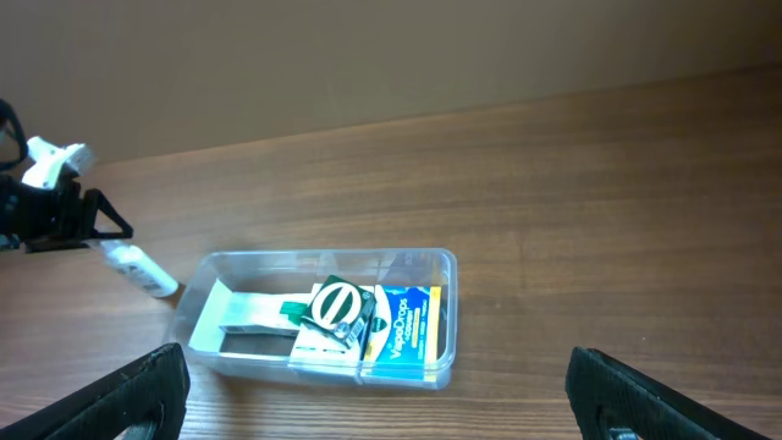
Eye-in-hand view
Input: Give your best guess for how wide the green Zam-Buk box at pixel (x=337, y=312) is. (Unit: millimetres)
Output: 67
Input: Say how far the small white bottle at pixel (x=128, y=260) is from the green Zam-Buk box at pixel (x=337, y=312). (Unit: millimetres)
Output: 315
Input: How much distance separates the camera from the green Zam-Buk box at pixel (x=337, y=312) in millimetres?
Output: 434
